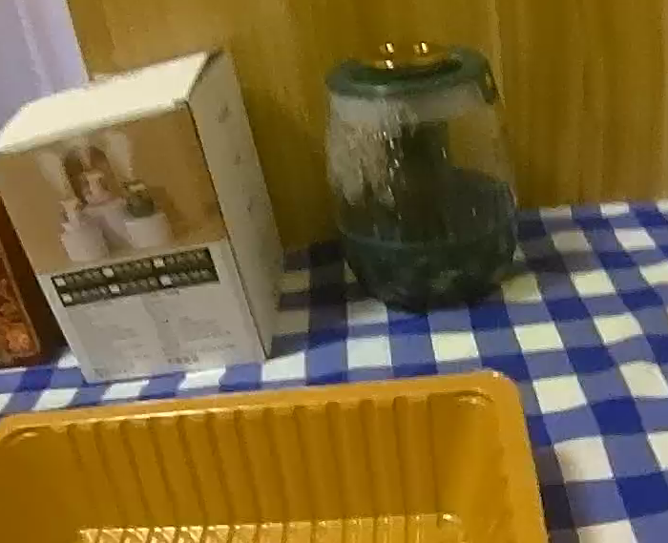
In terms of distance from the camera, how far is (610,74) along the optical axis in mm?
526

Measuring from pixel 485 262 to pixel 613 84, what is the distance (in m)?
0.206

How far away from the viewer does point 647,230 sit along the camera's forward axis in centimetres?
53.9

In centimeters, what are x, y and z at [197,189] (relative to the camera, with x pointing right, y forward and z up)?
(-7.6, 40.0, 4.8)

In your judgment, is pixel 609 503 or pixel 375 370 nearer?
pixel 609 503

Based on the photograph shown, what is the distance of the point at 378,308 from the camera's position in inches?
19.42

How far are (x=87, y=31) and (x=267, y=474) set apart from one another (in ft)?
1.155

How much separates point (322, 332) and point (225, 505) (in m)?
0.164

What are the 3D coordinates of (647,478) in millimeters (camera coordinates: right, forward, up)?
(161, 327, -98)

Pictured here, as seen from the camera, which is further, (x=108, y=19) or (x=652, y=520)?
(x=108, y=19)

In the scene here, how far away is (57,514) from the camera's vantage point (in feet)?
1.137

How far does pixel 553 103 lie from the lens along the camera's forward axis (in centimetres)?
53.8

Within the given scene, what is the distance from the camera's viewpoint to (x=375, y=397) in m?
0.317

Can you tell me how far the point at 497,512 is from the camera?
265 mm

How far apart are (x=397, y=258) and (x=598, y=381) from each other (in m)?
0.146

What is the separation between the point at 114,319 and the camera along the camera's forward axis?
1.468 feet

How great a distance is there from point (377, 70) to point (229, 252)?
5.63 inches

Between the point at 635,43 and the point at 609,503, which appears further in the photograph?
the point at 635,43

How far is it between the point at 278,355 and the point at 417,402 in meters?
0.166

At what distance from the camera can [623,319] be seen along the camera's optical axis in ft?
1.457

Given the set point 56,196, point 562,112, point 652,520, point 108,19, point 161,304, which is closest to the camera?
point 652,520

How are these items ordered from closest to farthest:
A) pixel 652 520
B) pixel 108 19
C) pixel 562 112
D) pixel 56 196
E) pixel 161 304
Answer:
pixel 652 520
pixel 56 196
pixel 161 304
pixel 108 19
pixel 562 112

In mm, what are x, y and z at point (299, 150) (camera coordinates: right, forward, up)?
(-26, 544, 93)
